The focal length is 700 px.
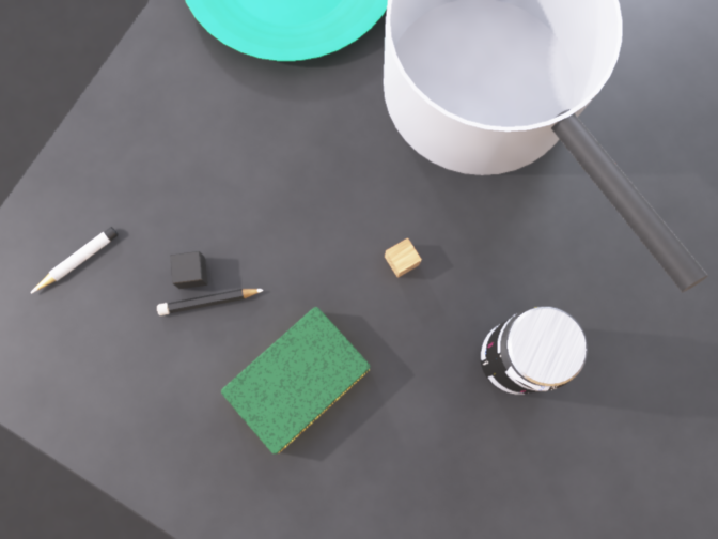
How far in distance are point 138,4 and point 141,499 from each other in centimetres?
141.6

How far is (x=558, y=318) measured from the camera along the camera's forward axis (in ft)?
1.794

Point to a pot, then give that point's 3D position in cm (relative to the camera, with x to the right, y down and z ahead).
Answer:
(515, 88), at (15.7, -18.2, 70.6)

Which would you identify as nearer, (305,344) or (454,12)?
(305,344)

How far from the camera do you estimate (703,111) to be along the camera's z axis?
2.321ft

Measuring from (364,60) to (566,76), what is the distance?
204 millimetres

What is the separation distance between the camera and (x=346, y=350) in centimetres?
62.3

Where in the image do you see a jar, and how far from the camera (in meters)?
(534,351), 0.541 meters

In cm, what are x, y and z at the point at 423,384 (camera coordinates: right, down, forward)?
(6.0, 10.6, 64.8)

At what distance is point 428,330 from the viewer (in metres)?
0.658

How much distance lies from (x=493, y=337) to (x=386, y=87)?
0.859 ft

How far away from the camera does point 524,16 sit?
0.723 metres

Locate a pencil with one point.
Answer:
(205,301)

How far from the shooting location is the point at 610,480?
63.2 centimetres

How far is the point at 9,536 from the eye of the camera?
1.441 m

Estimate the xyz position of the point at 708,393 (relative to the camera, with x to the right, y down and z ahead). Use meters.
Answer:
(0.321, 0.113, 0.649)

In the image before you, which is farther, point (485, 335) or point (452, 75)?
point (452, 75)

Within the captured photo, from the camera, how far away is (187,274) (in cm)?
63.9

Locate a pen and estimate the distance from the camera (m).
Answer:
[78, 258], 0.659 m

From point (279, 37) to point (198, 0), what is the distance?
0.092 m

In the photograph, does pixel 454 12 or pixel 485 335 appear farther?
pixel 454 12
